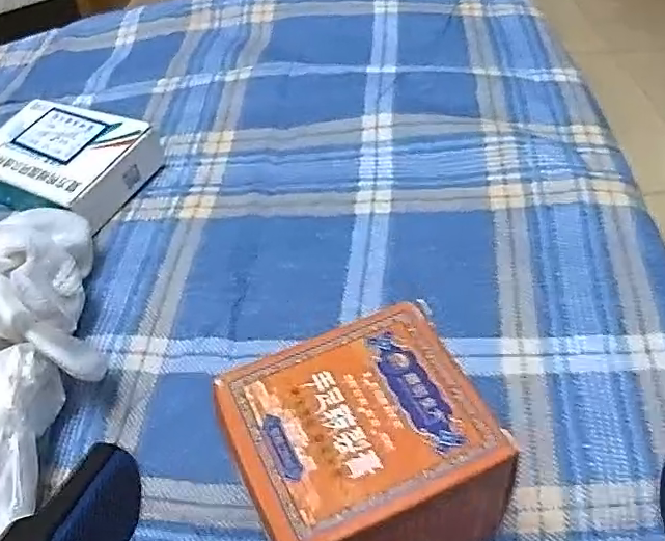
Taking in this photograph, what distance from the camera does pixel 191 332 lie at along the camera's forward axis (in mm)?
196

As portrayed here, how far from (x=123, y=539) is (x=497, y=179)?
0.578ft

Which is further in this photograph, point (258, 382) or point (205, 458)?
point (205, 458)

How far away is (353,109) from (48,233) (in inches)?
5.29

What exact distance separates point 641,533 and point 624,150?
3.615 feet

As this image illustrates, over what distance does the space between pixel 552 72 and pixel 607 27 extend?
137.3cm

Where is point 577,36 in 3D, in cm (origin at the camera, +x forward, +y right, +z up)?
(138.6, 57.7, 56.4)

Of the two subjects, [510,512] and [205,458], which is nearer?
[510,512]

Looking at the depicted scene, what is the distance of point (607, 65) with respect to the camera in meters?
1.29

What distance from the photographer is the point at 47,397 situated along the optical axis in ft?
0.55

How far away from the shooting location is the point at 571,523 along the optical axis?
0.461 ft

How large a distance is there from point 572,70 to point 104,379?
0.24m

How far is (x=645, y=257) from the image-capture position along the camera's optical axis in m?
0.19

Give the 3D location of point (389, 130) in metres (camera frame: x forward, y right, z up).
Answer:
(0.252, 0.022, 0.056)

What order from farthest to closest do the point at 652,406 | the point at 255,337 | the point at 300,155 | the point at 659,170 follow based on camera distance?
the point at 659,170 > the point at 300,155 > the point at 255,337 > the point at 652,406

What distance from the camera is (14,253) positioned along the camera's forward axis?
176mm

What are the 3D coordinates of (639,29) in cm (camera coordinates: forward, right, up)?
(139.9, 76.0, 61.2)

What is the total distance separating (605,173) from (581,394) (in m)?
0.10

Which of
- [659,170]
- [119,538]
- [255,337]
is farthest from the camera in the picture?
[659,170]

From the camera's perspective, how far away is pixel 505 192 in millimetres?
221

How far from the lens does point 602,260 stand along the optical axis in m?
0.20

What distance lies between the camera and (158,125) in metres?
0.28
